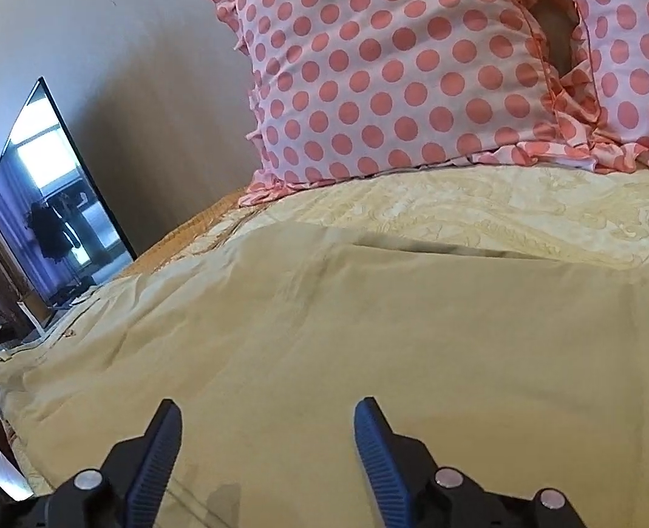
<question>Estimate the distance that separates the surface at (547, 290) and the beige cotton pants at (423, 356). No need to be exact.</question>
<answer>~8 cm.</answer>
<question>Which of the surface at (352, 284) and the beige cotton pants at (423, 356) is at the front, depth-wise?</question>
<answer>The beige cotton pants at (423, 356).</answer>
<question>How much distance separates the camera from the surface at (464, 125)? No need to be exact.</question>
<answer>~37 cm.</answer>
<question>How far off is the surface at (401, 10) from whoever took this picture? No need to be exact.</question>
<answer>~36 cm.</answer>
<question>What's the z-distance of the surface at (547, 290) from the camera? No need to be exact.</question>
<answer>~17 cm.</answer>
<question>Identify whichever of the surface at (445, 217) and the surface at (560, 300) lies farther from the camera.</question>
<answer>The surface at (445, 217).</answer>
